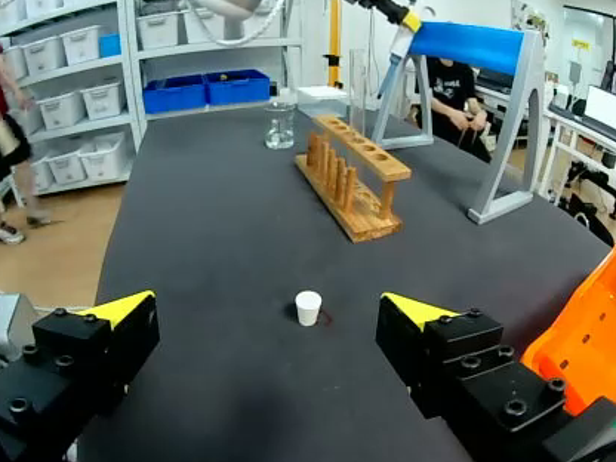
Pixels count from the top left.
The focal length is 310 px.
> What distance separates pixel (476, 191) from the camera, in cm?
47.4 centimeters
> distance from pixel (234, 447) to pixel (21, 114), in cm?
237.4 centimeters
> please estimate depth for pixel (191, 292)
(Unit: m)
0.292 meters
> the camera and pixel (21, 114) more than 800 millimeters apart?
Yes
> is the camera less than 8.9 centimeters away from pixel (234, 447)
No
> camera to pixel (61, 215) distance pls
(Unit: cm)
163.4 centimeters
